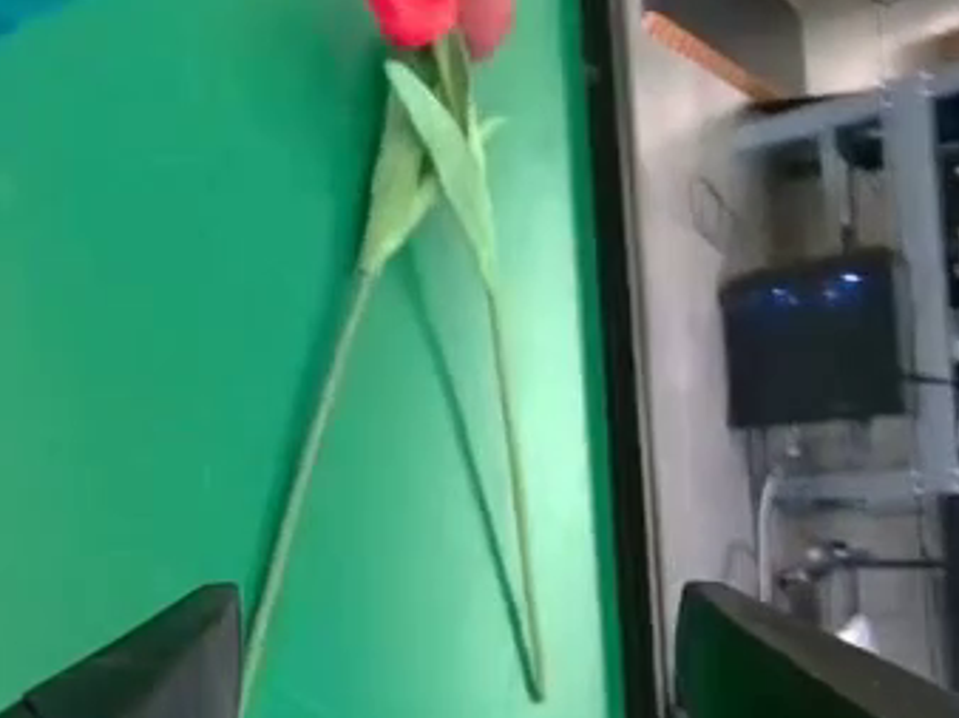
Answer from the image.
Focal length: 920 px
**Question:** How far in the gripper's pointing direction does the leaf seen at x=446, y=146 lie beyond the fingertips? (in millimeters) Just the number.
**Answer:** 282

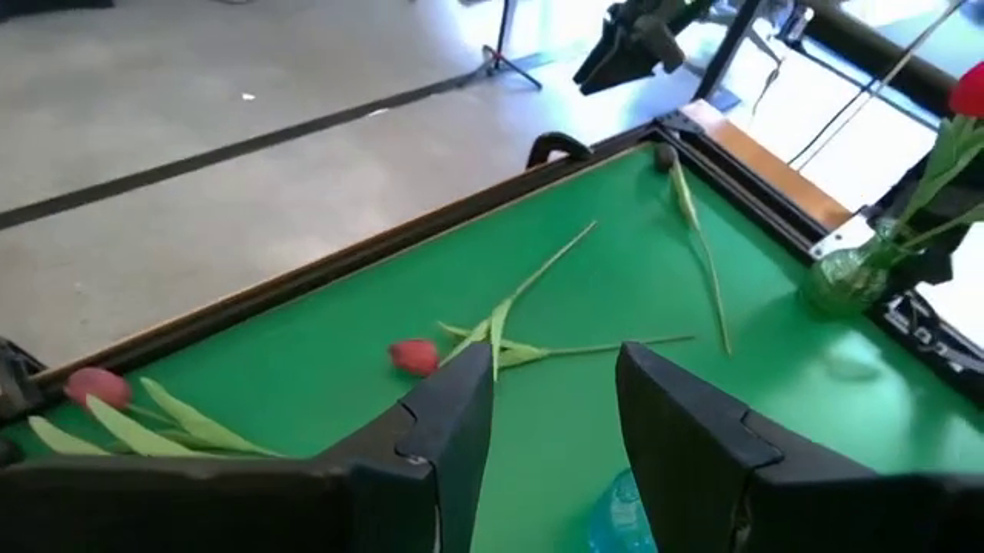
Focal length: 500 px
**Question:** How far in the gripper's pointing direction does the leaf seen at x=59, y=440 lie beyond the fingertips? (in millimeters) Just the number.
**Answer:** 211

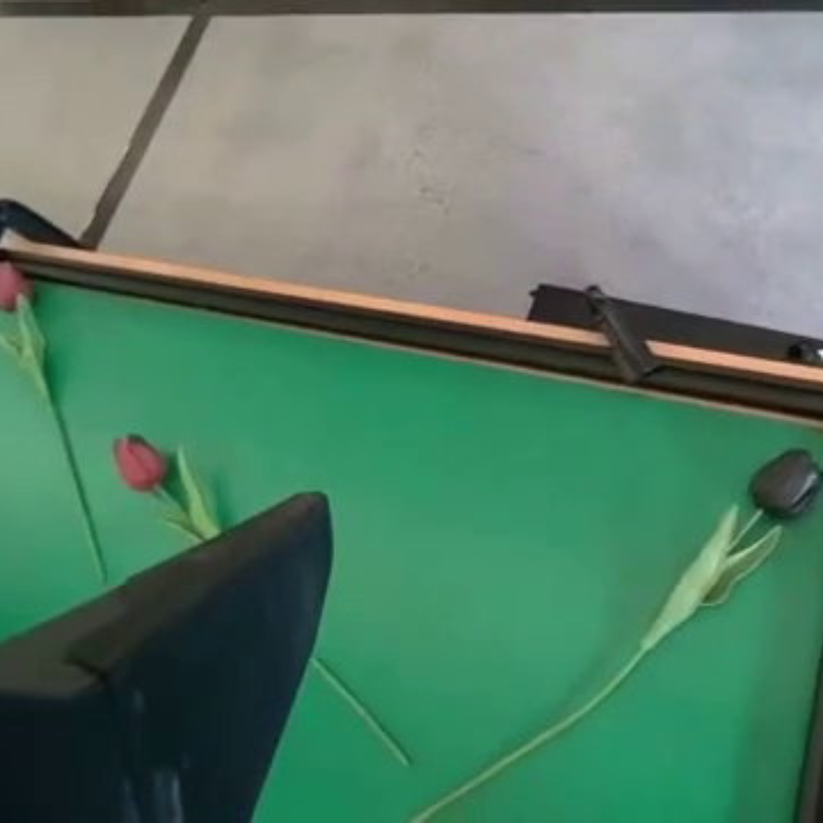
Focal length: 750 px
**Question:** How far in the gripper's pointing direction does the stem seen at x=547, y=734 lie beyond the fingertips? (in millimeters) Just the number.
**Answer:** 257

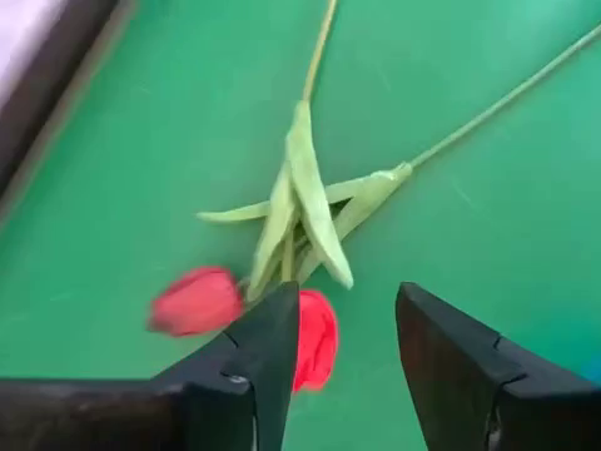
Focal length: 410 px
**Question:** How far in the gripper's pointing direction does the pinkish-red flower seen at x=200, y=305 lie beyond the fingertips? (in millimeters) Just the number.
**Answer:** 77

